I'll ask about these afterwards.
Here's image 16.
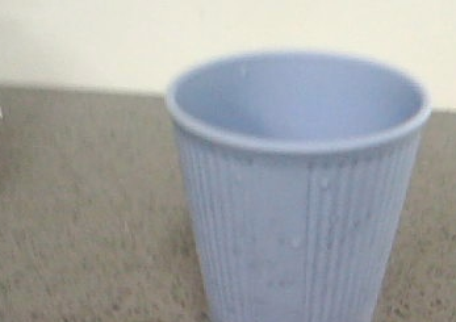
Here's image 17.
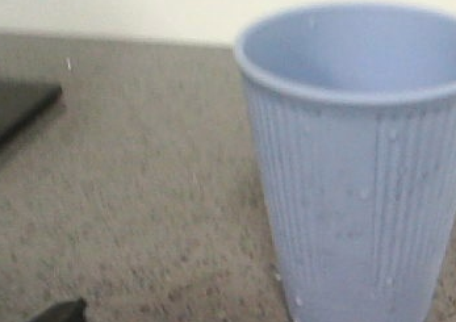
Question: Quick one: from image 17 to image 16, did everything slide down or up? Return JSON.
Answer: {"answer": "down"}

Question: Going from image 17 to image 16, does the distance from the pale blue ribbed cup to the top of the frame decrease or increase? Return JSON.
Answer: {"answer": "increase"}

